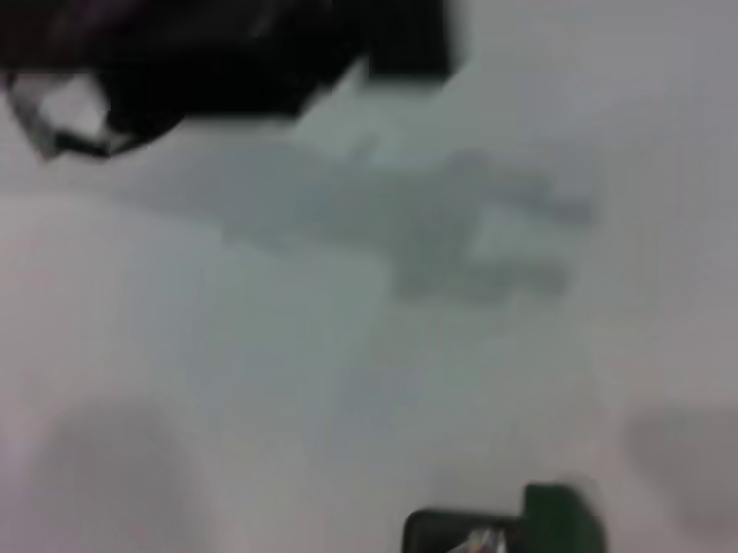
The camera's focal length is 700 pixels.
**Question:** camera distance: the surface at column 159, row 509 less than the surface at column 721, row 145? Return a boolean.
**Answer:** True

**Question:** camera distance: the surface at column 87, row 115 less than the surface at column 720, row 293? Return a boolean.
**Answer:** False

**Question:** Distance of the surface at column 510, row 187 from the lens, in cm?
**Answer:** 38.0 centimetres.

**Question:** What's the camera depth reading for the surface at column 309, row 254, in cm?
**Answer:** 37.7 centimetres.

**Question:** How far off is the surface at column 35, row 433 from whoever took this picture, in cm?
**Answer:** 34.7 centimetres.

